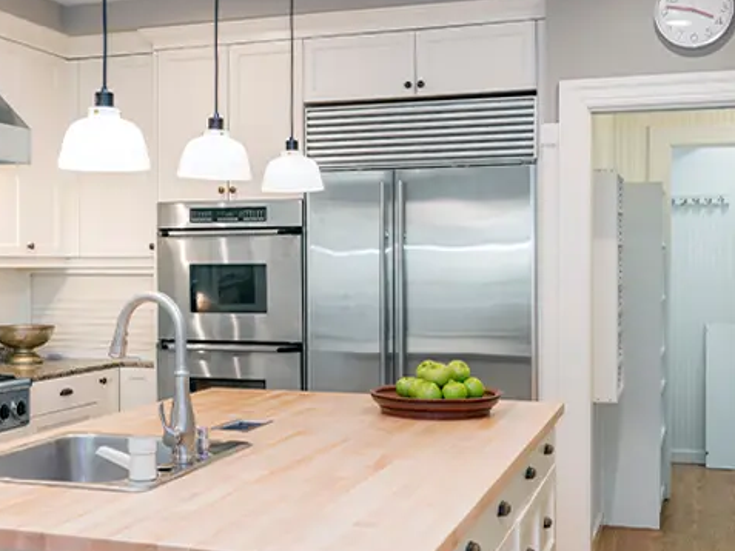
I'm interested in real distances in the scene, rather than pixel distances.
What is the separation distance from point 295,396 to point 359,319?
1106 mm

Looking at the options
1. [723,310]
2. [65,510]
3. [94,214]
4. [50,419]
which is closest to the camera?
[65,510]

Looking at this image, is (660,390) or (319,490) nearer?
(319,490)

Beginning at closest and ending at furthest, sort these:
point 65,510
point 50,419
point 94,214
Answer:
point 65,510
point 50,419
point 94,214

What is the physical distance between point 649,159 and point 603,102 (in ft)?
9.79

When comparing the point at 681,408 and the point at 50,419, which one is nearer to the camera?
the point at 50,419

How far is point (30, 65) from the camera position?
521 centimetres

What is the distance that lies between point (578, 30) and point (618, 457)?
2.25m

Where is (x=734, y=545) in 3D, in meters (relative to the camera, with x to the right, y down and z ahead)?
(1.63, 1.23, 5.73)

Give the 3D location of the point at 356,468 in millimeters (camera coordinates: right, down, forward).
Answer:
(-26, 417, 2581)

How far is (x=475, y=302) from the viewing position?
490 centimetres

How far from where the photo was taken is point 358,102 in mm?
5163

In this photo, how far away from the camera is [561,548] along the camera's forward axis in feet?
16.0

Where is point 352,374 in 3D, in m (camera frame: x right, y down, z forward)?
(-0.07, 0.42, 5.07)

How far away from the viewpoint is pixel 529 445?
306 cm

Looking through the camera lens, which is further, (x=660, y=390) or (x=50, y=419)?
(x=660, y=390)

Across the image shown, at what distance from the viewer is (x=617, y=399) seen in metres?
5.42

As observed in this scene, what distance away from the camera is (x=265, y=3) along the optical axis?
5253 millimetres

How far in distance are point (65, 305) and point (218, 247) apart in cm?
93

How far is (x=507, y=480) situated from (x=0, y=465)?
1.12 meters

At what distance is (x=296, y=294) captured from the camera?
5.15 m

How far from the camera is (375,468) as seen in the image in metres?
2.59

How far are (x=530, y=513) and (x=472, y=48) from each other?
7.83ft
